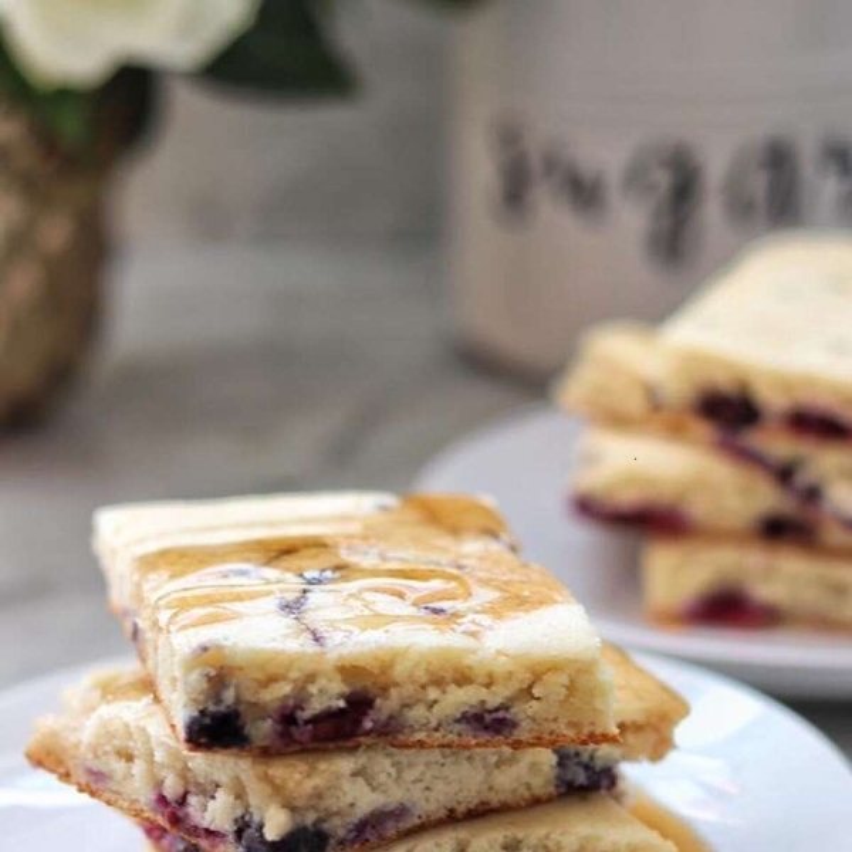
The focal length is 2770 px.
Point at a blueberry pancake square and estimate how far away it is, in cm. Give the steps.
Pixel: (351, 625)
Endpoints: (108, 582), (602, 668)
Span in pixels = sqrt((602 - 108)^2 + (668 - 582)^2) = 501 px
Physical span: about 7.2 cm
Depth = focal length * physical span / span in pixels = 2770 * 7.2 / 501 = 39.8 cm
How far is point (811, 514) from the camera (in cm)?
54.9
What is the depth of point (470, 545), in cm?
43.7
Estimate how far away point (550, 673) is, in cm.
39.5
